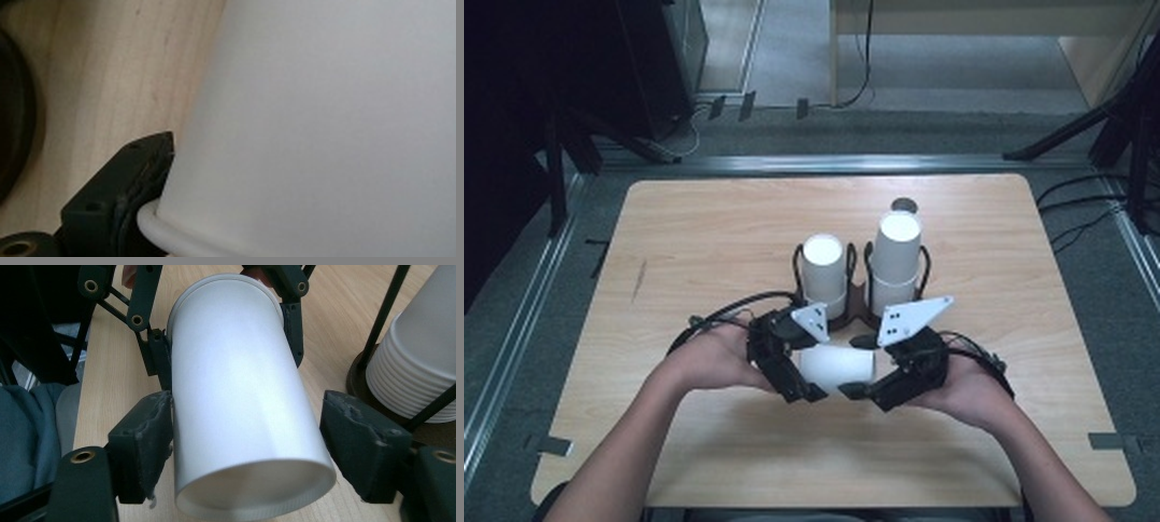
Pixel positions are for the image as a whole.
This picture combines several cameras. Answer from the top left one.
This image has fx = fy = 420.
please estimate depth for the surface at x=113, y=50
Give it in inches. 7.2
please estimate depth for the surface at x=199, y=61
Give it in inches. 7.1
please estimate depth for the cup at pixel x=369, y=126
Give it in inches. 1.9
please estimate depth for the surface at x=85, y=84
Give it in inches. 7.0
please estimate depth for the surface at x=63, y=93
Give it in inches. 7.0
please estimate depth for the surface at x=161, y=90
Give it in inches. 7.0
